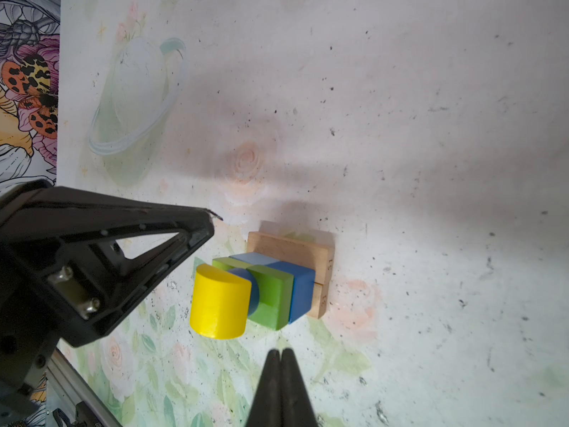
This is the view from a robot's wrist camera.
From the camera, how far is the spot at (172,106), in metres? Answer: 0.294 metres
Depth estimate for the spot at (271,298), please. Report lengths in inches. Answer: 5.5 inches
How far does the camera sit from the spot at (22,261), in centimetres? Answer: 9.1 centimetres
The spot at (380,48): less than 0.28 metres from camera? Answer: yep
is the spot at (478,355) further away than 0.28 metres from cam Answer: nope
